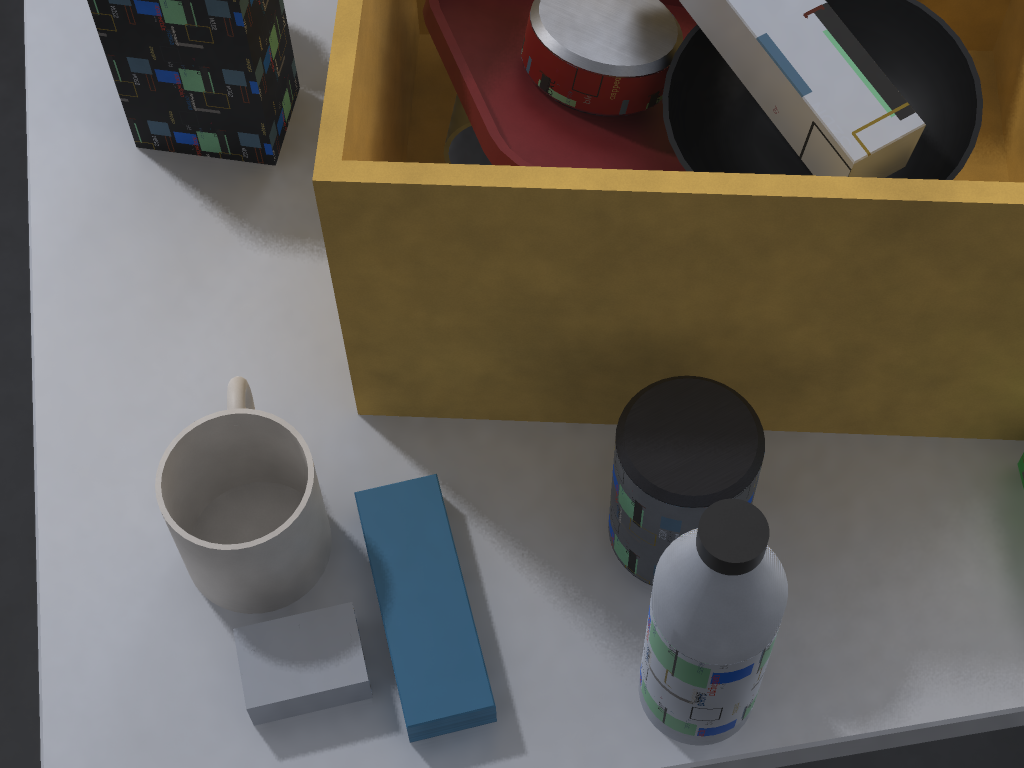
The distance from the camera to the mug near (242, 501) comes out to ninety-two centimetres.
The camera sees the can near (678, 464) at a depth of eighty-one centimetres.
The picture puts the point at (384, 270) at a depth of eighty-two centimetres.
